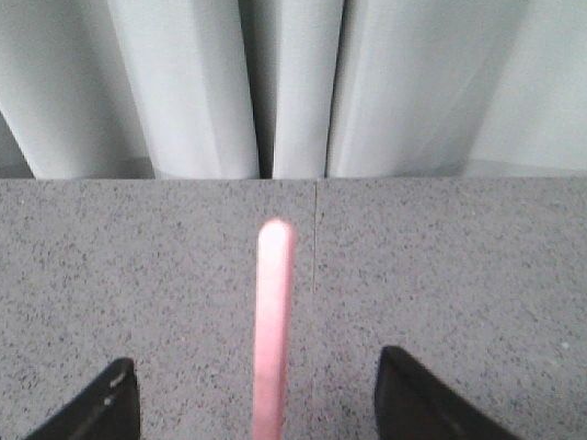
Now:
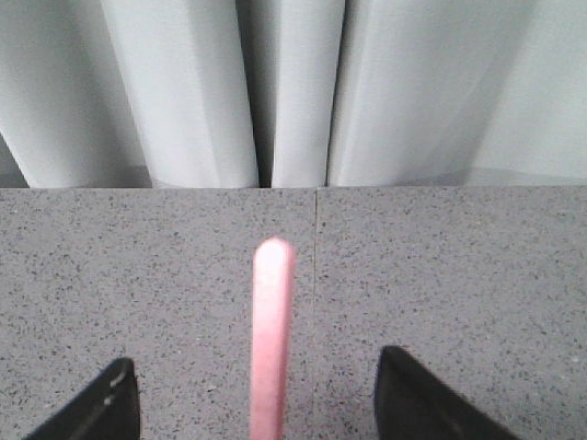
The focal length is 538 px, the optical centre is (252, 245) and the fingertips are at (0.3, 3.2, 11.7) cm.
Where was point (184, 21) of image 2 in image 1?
[188, 16]
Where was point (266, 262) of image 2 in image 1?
[269, 244]
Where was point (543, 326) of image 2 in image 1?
[535, 314]
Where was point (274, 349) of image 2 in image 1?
[275, 333]
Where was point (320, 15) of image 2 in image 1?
[319, 9]
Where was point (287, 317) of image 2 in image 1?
[288, 301]
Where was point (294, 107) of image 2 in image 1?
[294, 99]
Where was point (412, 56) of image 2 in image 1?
[409, 48]
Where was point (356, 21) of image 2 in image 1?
[355, 14]
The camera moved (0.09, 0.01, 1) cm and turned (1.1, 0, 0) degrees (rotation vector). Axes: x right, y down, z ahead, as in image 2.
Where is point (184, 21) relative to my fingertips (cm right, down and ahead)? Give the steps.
Same point in image 1: (188, 16)
Lens distortion: small
Corrected for the turn = (188, 16) rotated by (-1.1, 0, 0) degrees = (189, 28)
Shift in y = 28 - 21 = 7 px, too small to triangulate
Estimated depth ~ 30.9 cm
Right of the camera = (x - centre x) * depth / focal length = (184 - 252) * 30.9 / 538 = -3.9 cm
Down from the camera = (y - centre y) * depth / focal length = (21 - 245) * 30.9 / 538 = -12.9 cm
Offset = (right, down, depth) - fingertips = (-3.9, -12.9, 30.9) - (0.3, 3.2, 11.7) = (-4.2, -16.1, 19.2) cm
Between the fingers? no
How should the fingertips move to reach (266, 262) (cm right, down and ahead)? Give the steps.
Same point in image 1: (269, 244)
Lens distortion: small
Corrected for the turn = (269, 244) rotated by (-1.1, 0, 0) degrees = (269, 254)
Shift in y = 254 - 262 = -8 px, too small to triangulate
Estimated depth ~ 11.5 cm
Right of the camera = (x - centre x) * depth / focal length = (266 - 252) * 11.5 / 538 = 0.3 cm
Down from the camera = (y - centre y) * depth / focal length = (262 - 245) * 11.5 / 538 = 0.4 cm
Offset = (right, down, depth) - fingertips = (0.3, 0.4, 11.5) - (0.3, 3.2, 11.7) = (0.0, -2.8, -0.2) cm
Between the fingers? no
